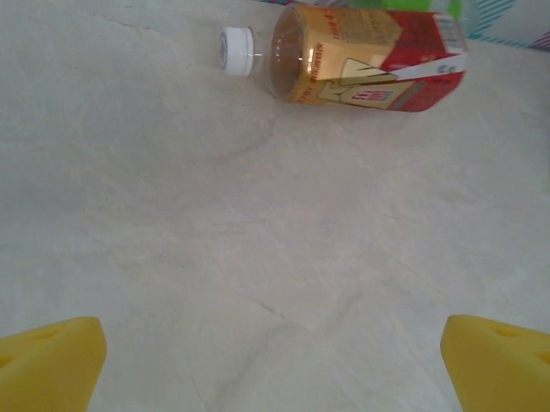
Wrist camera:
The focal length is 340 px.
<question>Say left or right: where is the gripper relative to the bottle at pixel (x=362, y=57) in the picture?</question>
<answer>left</answer>
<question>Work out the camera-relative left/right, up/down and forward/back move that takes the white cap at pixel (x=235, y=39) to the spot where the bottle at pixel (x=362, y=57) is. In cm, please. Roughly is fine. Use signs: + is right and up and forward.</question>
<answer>+8, -1, +1</answer>
